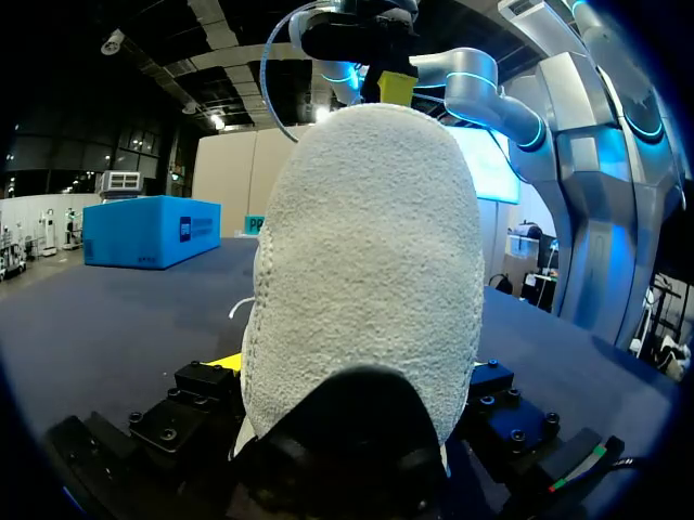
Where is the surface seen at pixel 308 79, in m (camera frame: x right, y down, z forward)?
(-0.813, -4.104, 3.787)

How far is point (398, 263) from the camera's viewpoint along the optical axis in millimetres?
47

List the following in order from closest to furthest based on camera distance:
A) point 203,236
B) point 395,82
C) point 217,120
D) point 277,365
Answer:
point 277,365, point 395,82, point 203,236, point 217,120

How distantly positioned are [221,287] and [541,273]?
2702 mm

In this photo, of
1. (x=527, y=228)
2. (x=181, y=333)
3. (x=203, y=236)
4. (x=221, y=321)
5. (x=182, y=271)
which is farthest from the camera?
(x=527, y=228)

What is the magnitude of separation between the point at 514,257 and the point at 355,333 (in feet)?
10.134

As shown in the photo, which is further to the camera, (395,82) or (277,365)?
(395,82)

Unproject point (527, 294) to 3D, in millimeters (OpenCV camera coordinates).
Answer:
(1961, 311, 1883)

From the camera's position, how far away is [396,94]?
13.0 cm

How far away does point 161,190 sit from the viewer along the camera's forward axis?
4.136 m

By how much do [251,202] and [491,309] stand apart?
2444 millimetres

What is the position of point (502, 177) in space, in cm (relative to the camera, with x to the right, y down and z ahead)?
(131.6, -73.9, 148.5)

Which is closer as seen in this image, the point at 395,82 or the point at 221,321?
the point at 395,82

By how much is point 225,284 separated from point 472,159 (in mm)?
2014

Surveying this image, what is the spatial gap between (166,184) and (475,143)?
20.407 ft

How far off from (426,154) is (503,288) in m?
2.823

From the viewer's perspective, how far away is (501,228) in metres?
2.368

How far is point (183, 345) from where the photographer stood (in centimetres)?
14.3

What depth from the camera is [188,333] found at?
0.161 m

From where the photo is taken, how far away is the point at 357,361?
1.75 inches

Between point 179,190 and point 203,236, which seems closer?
point 203,236

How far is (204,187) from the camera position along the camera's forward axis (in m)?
2.198

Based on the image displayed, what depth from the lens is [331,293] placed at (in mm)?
47
